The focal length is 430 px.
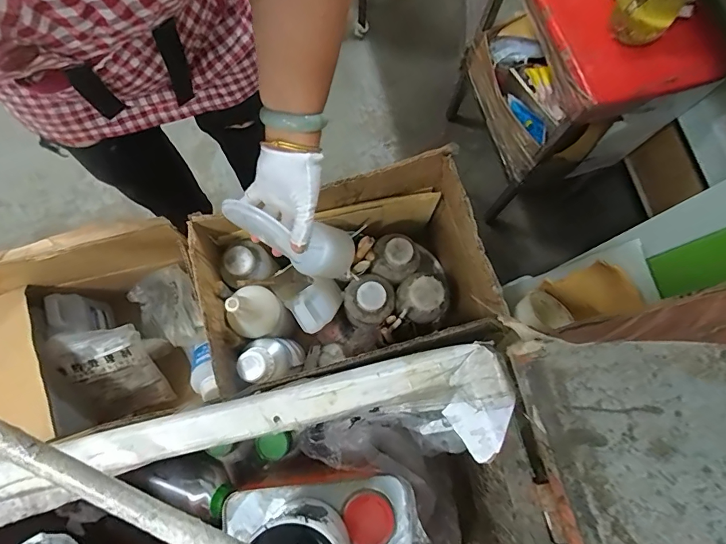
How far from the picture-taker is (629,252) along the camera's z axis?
0.650 meters

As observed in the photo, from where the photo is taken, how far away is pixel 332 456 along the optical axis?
59.9 centimetres

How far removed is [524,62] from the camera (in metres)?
0.839

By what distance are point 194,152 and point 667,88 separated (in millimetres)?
1004

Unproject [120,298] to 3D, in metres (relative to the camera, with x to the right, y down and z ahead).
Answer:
(-0.539, 0.058, 0.925)

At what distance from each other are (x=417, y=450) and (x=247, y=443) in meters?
0.283

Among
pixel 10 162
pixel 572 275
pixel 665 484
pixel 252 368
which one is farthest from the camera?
pixel 10 162

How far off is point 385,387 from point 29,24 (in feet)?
1.432

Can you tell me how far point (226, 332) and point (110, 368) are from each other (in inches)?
12.17

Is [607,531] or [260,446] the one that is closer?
[607,531]

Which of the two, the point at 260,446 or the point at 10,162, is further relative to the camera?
the point at 10,162

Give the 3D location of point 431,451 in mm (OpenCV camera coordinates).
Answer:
(104, 281, 677)

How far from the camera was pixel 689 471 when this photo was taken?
0.363 m

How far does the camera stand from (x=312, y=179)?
17.77 inches

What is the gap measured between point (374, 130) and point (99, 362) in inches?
34.41

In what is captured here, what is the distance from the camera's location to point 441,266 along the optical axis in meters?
0.971

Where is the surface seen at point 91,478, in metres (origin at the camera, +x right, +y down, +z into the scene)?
(-0.261, 0.198, 0.398)

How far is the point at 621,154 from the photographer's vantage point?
89.3cm

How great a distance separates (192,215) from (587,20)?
726 millimetres

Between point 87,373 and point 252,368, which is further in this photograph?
point 87,373

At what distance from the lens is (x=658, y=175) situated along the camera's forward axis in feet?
2.919

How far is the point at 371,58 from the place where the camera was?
1.243 meters

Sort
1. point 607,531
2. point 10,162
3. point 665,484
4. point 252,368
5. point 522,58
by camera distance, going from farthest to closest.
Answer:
point 10,162 → point 522,58 → point 252,368 → point 607,531 → point 665,484
